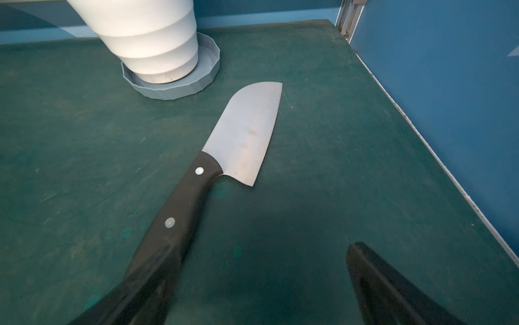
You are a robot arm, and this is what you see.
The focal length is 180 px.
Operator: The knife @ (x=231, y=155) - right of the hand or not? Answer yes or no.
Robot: no
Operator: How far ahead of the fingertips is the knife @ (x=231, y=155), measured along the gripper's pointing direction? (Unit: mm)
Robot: 120 mm
